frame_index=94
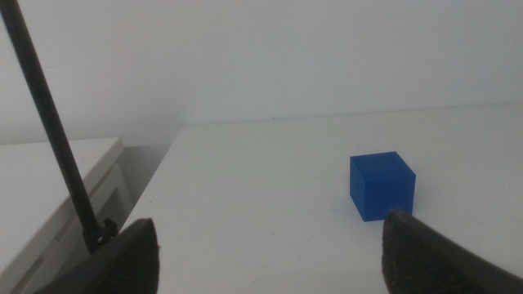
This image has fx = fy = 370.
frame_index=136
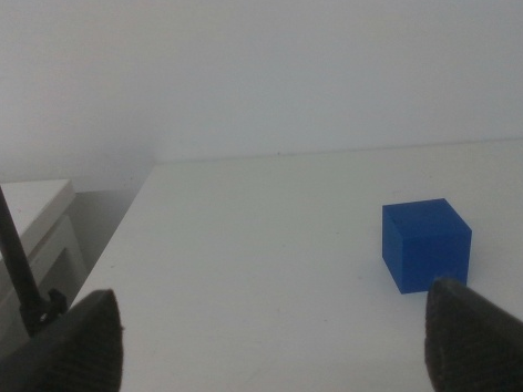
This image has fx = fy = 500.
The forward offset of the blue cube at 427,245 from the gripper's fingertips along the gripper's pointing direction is 22.6 cm.
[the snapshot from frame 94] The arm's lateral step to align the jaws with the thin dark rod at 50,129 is 24.6 cm to the left.
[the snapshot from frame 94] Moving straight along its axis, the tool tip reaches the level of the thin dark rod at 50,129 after 30.7 cm.
